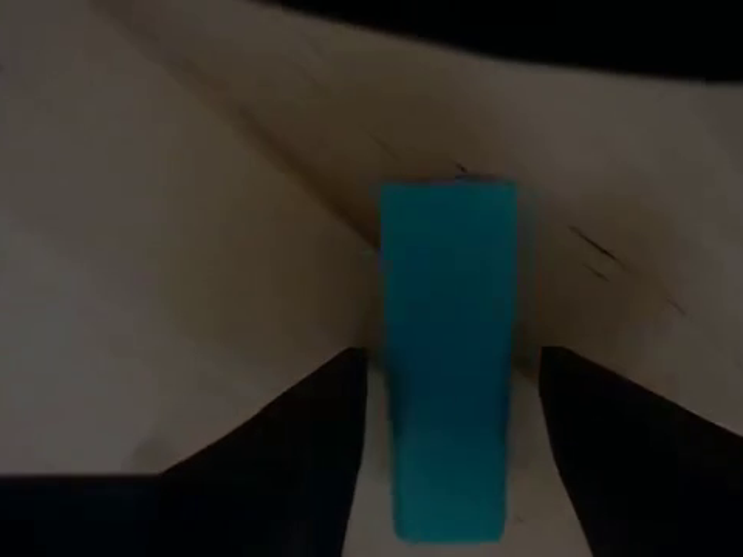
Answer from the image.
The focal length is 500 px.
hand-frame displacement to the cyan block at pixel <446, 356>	left by 0 centimeters, up by 1 centimeter, back by 1 centimeter
